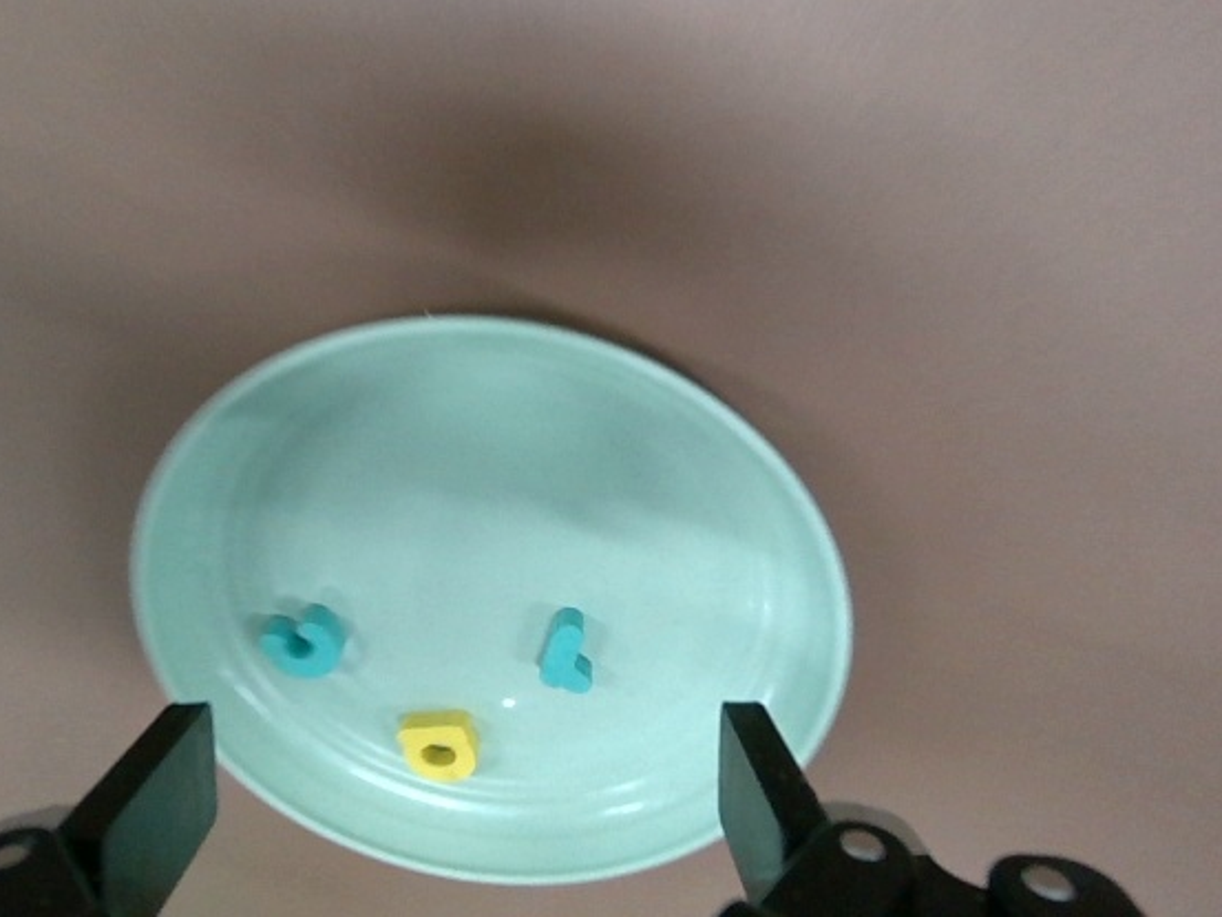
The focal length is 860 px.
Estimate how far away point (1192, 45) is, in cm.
17.9
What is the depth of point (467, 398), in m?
0.227
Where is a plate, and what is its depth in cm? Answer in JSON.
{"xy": [456, 485], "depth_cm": 24.1}
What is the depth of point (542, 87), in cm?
19.5
